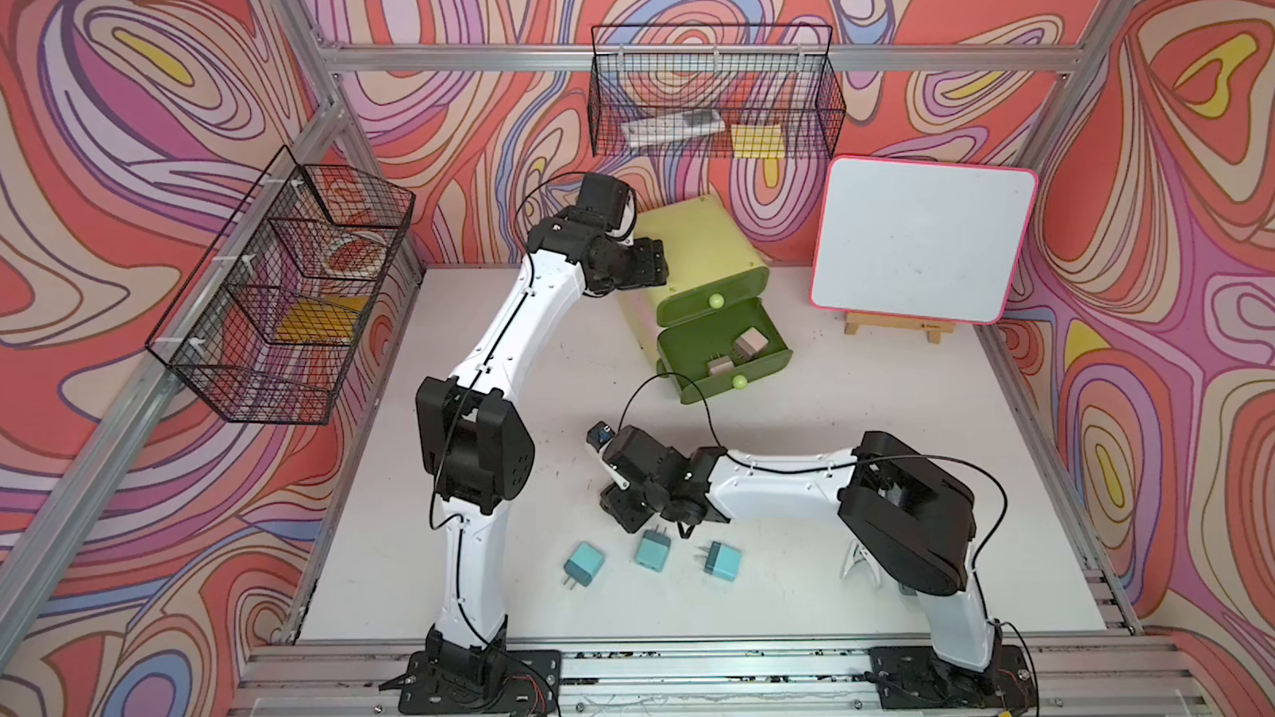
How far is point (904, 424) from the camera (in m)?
0.990
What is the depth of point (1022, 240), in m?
1.005
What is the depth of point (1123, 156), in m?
0.846
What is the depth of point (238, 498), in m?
0.763
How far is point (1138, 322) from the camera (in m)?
0.820
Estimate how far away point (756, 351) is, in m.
0.974
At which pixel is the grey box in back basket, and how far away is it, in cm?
(663, 129), 90.8 cm
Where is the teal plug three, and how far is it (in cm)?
(723, 560), 83.6 cm
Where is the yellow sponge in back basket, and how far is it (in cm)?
(768, 136), 91.9 cm
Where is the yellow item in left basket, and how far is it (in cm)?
(310, 319), 72.8 cm
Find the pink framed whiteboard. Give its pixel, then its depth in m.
(896, 236), 1.027 m
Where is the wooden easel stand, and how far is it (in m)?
(854, 321), 1.098 m
